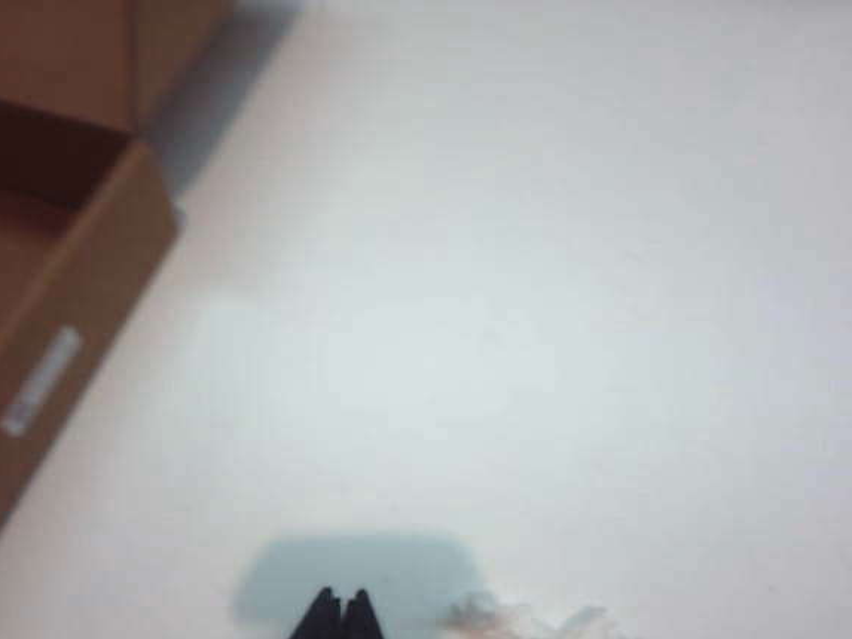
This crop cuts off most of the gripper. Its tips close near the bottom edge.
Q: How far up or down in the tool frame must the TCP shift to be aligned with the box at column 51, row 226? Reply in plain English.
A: Shift 33mm down.
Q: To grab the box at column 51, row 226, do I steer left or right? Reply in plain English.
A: Easy: left.
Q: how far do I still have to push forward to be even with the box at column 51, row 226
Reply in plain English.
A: Approx. 235mm.
